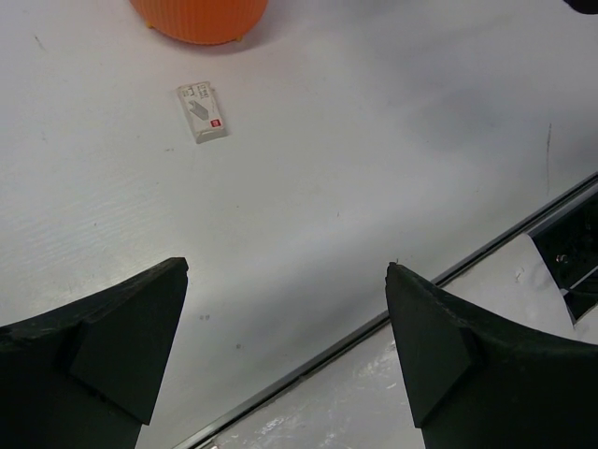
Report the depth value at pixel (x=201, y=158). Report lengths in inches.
around 14.0 inches
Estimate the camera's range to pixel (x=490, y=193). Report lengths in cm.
around 43.5 centimetres
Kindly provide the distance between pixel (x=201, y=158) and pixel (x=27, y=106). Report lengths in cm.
around 15.6 centimetres
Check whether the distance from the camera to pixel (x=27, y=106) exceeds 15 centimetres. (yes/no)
yes
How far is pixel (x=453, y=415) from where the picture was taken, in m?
around 0.085 metres
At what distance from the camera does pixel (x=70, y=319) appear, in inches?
around 3.3 inches
